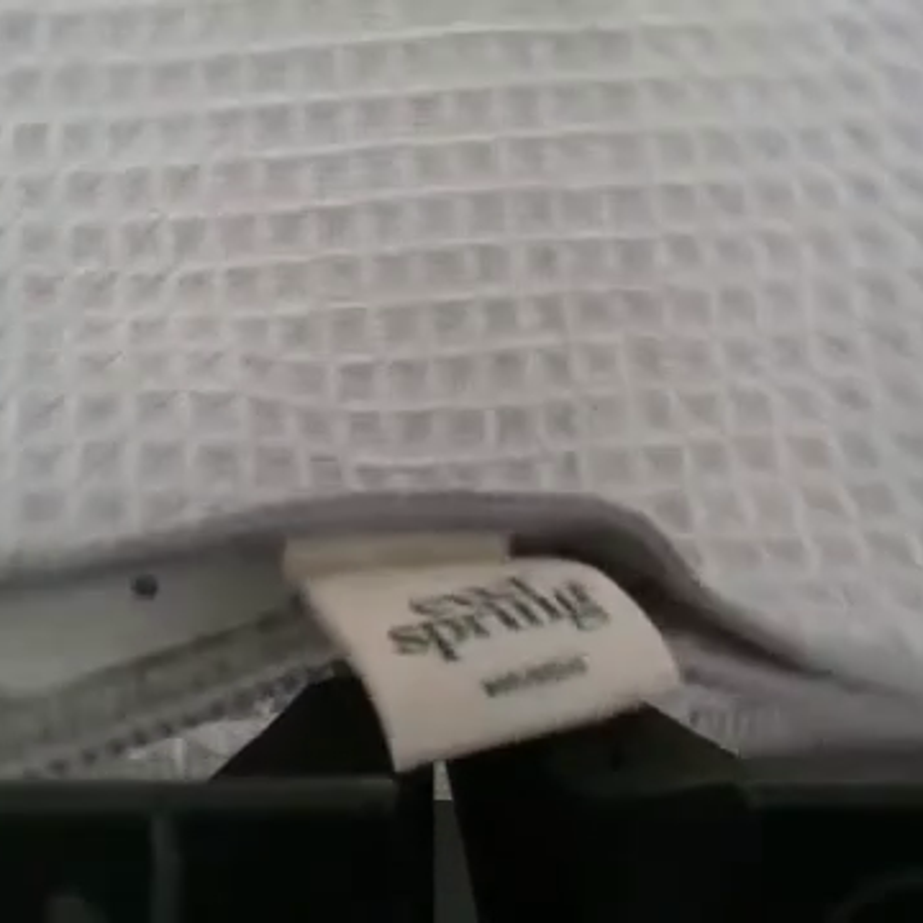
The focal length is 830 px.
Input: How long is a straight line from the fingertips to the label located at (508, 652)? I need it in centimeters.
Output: roughly 3.1 cm
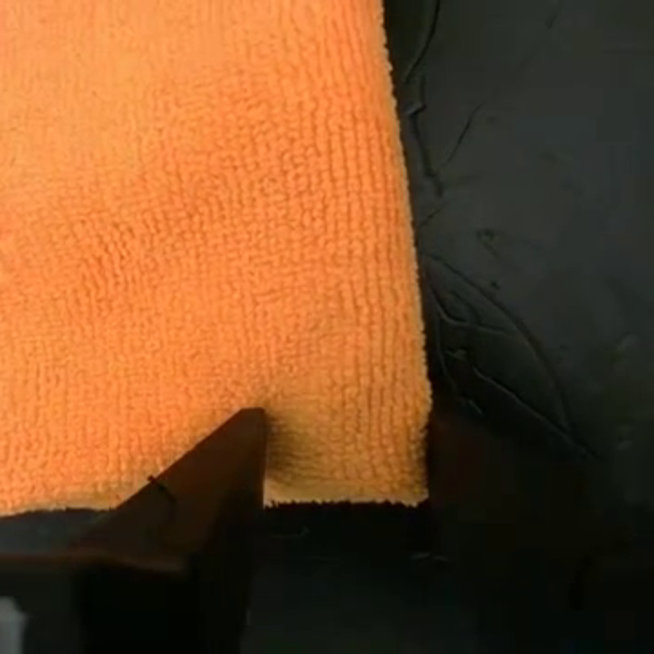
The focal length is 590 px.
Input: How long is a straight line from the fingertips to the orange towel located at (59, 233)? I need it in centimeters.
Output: roughly 7.2 cm
